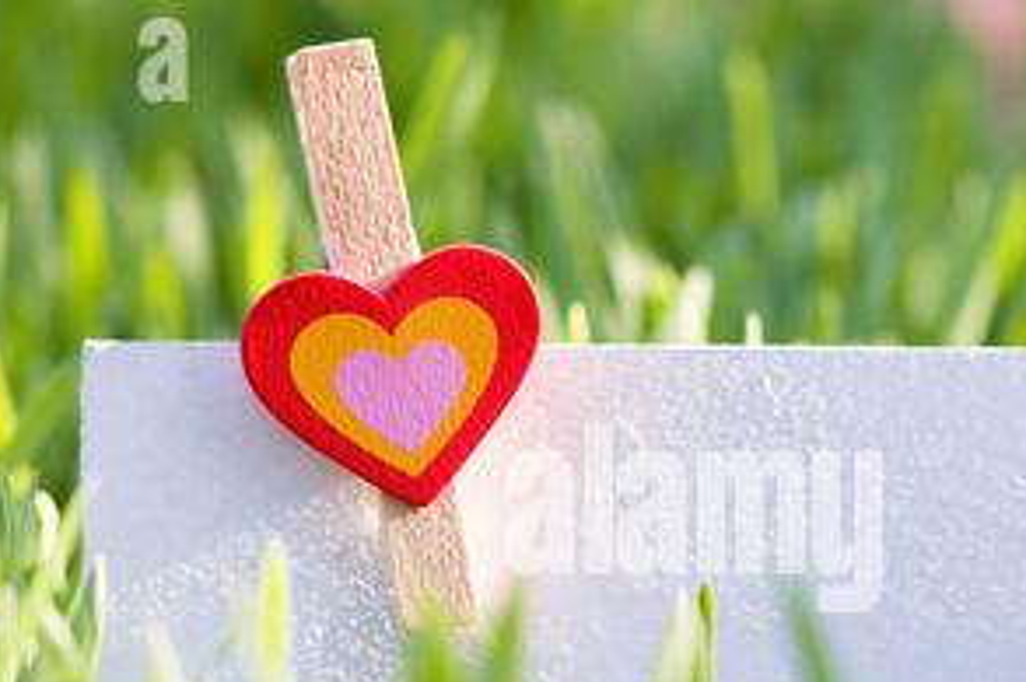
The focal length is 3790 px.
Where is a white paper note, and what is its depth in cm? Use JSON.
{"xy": [684, 501], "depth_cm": 26.2}
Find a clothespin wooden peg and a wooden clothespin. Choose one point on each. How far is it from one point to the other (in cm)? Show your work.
Clothespin wooden peg: at (390, 334), depth ≈ 26.0 cm
Wooden clothespin: at (372, 257), depth ≈ 26.4 cm
Gap in the image plane ≈ 0.6 cm
Depth gap = 26.4 - 26.0 = 0.4 cm
Straight-line distance = √(gap in the image plane² + depth gap²) = √(0.6² + 0.4²) = 0.7 cm
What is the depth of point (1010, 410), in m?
0.264
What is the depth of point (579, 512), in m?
0.262
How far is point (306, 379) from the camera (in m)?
0.258
